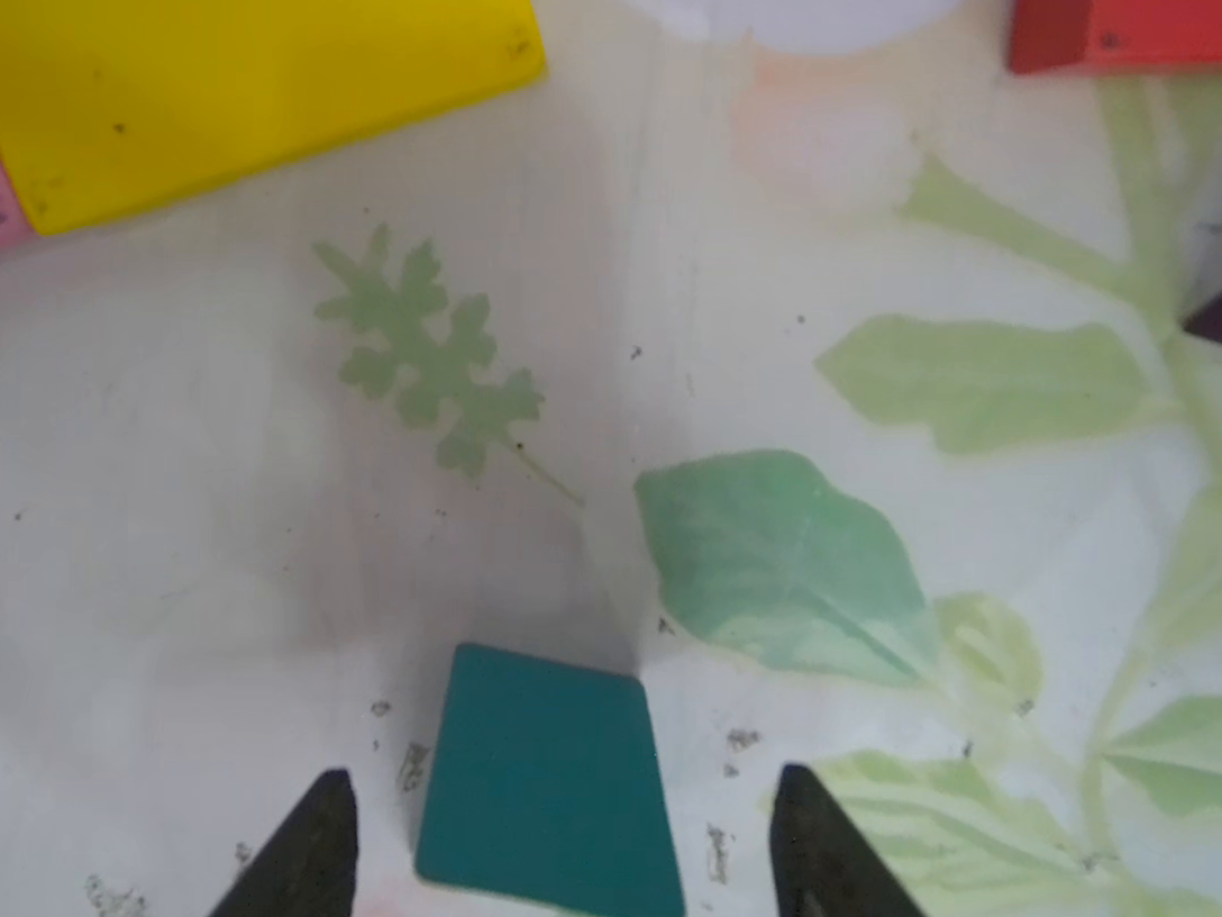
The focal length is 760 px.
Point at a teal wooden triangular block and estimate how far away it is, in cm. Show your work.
Location: (546, 824)
Endpoints: (434, 759), (664, 807)
Span in the image = √((664 − 434)² + (807 − 759)²) = 235 px
Physical span ≈ 2.9 cm
Depth = focal length × physical span ÷ span in the image = 760 × 2.9 ÷ 235 = 9.4 cm
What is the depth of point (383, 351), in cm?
10.4
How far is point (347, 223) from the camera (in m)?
0.10
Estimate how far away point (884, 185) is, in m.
0.10
